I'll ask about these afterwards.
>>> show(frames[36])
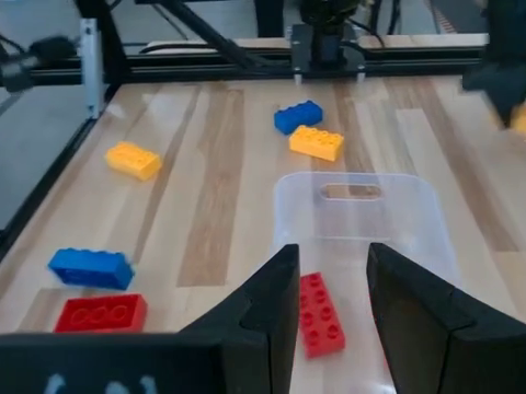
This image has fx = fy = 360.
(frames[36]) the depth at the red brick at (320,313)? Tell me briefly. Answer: Roughly 284 millimetres.
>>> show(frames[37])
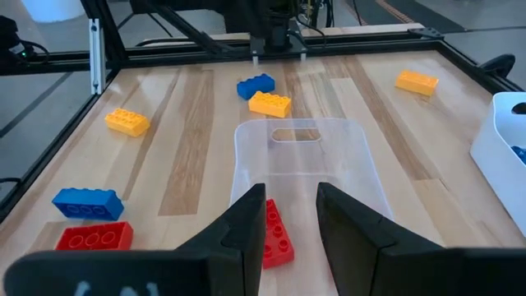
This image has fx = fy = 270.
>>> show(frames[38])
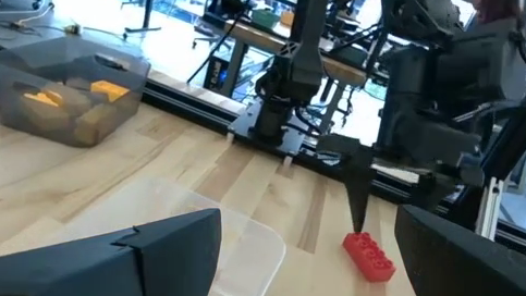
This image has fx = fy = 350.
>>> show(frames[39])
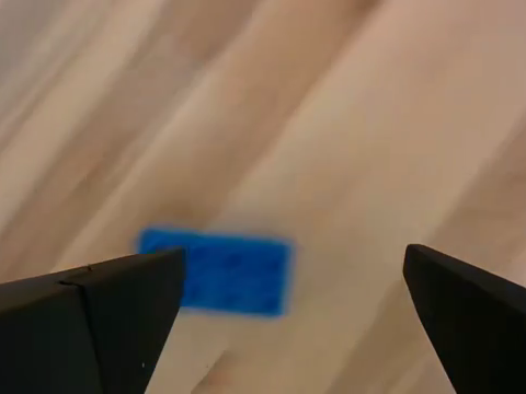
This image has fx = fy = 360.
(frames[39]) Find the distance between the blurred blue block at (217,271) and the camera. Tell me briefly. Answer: I'd estimate 158 millimetres.
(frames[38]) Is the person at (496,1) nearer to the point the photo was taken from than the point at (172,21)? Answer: Yes
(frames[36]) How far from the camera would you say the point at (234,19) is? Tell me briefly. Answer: About 988 millimetres.
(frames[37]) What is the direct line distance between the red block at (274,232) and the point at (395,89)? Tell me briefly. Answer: Close to 377 millimetres.
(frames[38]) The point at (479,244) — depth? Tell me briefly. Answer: Around 74 millimetres.
